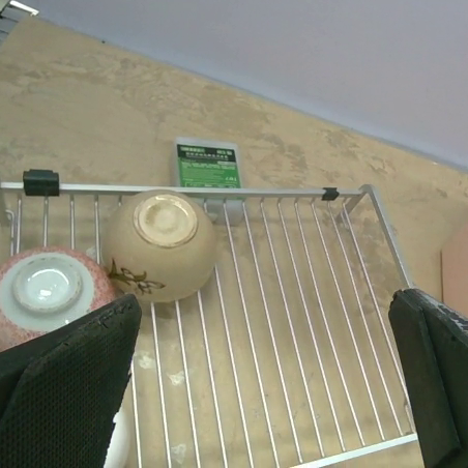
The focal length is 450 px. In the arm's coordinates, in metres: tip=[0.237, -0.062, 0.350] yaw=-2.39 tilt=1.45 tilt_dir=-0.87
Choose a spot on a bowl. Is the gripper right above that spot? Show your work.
Bowl: pixel (159, 235)
Spot straight below the gripper: (150, 447)
Gap right in the picture ≈ -0.032 m, after correcting for the viewing angle (in raw pixels, the point is right of the landing spot)
Gap up in the picture ≈ 0.160 m
Picture right, in the arm's axes = (cos(yaw), sin(yaw)) = (cos(-2.39), sin(-2.39)) = (-0.731, -0.683)
Picture up, in the arm's axes = (-sin(yaw), cos(yaw)) = (0.683, -0.731)
Move = gap right · picture right + gap up · picture up = -0.032 · (-0.731, -0.683) + 0.160 · (0.683, -0.731) = (0.133, -0.095) m
New position = tip + move = (0.237, -0.062) + (0.133, -0.095) = (0.370, -0.157) m
Length of the move = √(0.133² + (-0.095)²) = 0.163 m
Lined up (within 0.02 m)? 0.163 ≥ 0.02, so no
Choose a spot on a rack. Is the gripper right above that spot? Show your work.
Rack: pixel (266, 387)
Spot straight below the gripper: (150, 447)
Gap right in the picture ≈ 0.110 m
Gap up in the picture ≈ 0.065 m
Picture right, in the arm's axes = (cos(yaw), sin(yaw)) = (cos(-2.39), sin(-2.39)) = (-0.731, -0.683)
Picture up, in the arm's axes = (-sin(yaw), cos(yaw)) = (0.683, -0.731)
Move = gap right · picture right + gap up · picture up = 0.110 · (-0.731, -0.683) + 0.065 · (0.683, -0.731) = (-0.036, -0.123) m
New position = tip + move = (0.237, -0.062) + (-0.036, -0.123) = (0.201, -0.185) m
Length of the move = √((-0.036)² + (-0.123)²) = 0.128 m
Lined up (within 0.02 m)? 0.128 ≥ 0.02, so no
